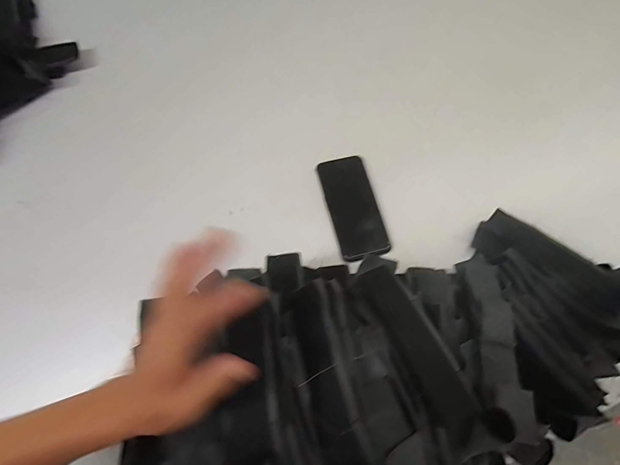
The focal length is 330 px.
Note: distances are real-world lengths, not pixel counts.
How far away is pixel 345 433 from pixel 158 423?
0.145m

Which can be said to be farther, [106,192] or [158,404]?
[106,192]

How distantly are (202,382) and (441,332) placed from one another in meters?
0.253

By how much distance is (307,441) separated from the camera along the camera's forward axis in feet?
0.918

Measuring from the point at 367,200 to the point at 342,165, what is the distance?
0.230ft

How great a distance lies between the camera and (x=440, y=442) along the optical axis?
0.292 meters

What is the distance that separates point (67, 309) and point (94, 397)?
0.387 m

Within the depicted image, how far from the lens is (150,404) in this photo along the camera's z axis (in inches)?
8.77

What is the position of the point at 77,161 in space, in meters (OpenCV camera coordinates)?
(-0.448, -0.136, 0.628)

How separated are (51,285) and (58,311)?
49 millimetres

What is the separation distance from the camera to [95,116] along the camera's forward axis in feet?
2.202

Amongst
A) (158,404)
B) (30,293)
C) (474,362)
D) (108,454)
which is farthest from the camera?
(30,293)

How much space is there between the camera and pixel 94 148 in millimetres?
662

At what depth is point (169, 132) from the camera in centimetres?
79.5

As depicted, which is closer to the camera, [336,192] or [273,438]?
[273,438]

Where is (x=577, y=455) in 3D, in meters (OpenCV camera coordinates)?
(0.917, 0.766, 1.117)

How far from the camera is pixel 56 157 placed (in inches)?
24.03

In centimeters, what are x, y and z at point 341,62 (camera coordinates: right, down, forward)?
(11.9, -63.3, 121.2)

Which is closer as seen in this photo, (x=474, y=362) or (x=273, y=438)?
(x=273, y=438)

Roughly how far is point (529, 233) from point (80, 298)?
2.366 ft

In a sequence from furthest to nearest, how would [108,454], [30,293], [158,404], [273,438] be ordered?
[30,293], [108,454], [273,438], [158,404]

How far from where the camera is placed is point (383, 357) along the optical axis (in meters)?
0.312

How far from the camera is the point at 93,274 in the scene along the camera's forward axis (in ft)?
1.876
